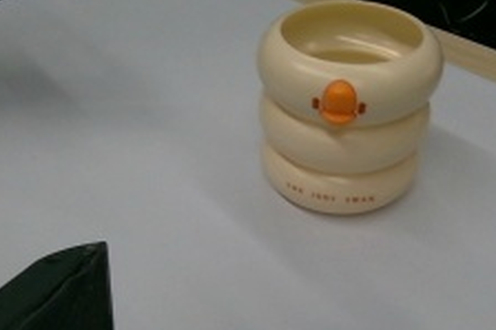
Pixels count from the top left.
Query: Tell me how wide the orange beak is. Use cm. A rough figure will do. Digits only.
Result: 2
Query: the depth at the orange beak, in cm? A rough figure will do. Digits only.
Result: 23
